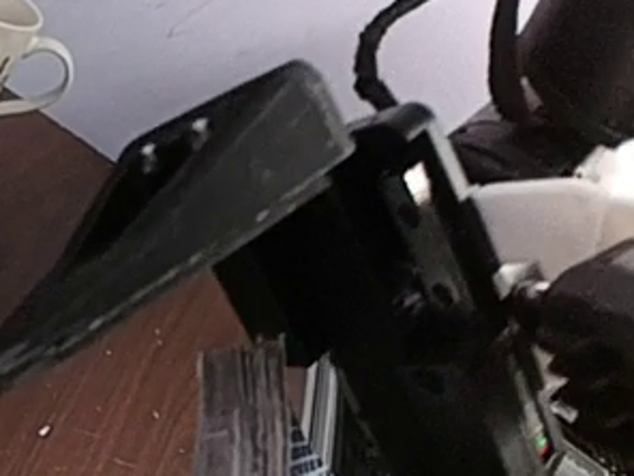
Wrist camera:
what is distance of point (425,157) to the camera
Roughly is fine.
Roughly 149 mm.
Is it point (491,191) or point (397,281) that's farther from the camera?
Point (491,191).
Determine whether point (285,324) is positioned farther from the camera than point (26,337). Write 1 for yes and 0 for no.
1
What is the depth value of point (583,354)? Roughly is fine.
Roughly 128 mm.
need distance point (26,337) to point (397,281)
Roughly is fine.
Roughly 74 mm.
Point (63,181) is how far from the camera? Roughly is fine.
Roughly 631 mm.
